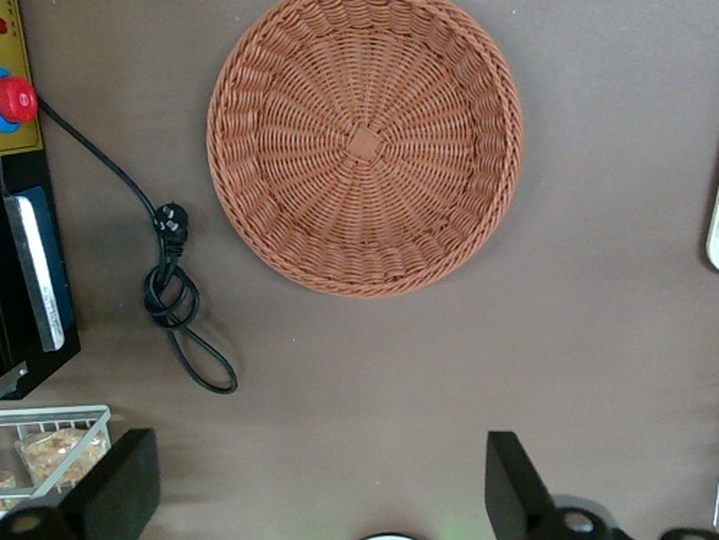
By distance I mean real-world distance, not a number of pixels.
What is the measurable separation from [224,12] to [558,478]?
0.64 metres

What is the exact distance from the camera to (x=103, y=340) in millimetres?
649

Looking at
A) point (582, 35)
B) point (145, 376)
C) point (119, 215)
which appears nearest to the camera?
point (582, 35)

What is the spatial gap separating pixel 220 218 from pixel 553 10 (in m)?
0.39

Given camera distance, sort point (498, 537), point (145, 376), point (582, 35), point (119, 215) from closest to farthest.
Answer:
point (498, 537) → point (582, 35) → point (119, 215) → point (145, 376)

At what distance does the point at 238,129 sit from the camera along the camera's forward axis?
0.54 metres

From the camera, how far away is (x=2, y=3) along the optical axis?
0.51 m

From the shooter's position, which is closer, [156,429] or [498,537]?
[498,537]

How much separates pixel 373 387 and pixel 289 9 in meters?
0.41

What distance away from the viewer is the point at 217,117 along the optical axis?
1.693 feet

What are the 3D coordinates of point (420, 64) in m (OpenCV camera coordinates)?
(0.058, -0.195, 0.527)

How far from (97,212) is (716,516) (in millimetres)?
811

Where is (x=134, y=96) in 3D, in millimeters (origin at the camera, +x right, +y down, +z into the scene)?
(-227, -176, 565)

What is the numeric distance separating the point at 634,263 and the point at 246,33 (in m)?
0.45

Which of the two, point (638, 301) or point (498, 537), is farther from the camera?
point (638, 301)

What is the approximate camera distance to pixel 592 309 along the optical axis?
24.03 inches

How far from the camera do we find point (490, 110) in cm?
51.7

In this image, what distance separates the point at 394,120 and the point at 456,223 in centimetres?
11.8

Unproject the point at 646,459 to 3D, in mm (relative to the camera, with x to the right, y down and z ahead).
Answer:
(342, 227, 664)

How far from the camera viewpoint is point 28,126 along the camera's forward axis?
0.54 meters

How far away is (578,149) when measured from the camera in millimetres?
560

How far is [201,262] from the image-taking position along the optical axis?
615 mm

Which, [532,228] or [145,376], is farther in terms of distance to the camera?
[145,376]
